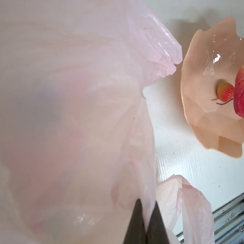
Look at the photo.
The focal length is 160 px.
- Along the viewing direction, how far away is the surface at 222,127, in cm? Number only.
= 32.8
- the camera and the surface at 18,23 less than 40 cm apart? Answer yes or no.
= yes
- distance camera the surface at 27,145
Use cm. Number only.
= 25.1
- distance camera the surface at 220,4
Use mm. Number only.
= 339
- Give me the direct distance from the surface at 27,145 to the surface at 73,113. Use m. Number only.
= 0.075
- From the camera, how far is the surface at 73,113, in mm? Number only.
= 266
